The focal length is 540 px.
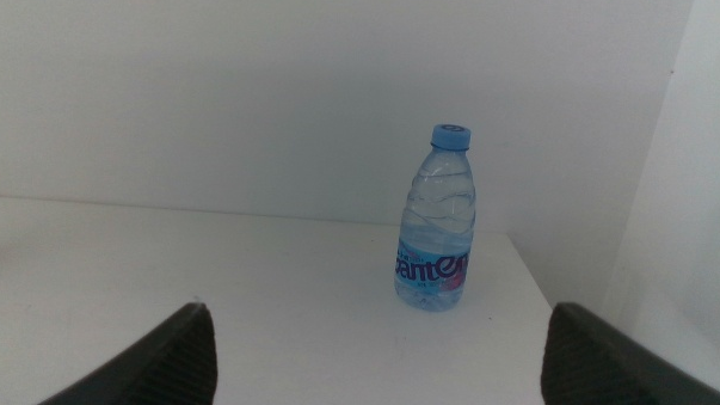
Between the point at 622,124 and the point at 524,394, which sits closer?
the point at 524,394

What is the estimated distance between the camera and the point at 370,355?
424 millimetres

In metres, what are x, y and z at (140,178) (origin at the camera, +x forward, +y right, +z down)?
(0.629, -0.256, -0.028)

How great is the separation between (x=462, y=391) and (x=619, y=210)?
357 millimetres

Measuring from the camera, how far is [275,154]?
617 millimetres

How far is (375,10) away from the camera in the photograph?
55.6 centimetres

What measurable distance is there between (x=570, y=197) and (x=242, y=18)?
41.7 cm

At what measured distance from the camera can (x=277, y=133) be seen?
60.7 cm

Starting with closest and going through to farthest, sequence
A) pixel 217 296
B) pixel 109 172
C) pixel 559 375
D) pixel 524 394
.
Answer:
pixel 559 375 < pixel 524 394 < pixel 217 296 < pixel 109 172

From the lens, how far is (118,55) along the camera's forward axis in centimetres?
57.1

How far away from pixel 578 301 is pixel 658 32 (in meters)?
0.33

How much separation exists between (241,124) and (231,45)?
85 millimetres

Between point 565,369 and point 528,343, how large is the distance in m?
0.37

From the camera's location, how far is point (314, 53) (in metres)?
0.57

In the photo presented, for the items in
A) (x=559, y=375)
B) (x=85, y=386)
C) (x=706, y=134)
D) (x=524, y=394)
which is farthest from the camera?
(x=706, y=134)

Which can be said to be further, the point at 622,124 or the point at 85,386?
the point at 622,124

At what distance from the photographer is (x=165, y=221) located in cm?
58.4

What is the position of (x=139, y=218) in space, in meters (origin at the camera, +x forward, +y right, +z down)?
(0.585, -0.239, 0.017)

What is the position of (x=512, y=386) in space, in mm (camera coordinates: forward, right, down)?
(407, 114, 137)

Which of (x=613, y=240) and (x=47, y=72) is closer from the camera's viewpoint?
(x=47, y=72)

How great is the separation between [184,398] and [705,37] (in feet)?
1.97

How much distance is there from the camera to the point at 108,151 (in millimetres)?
615

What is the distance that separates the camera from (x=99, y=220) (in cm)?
56.9
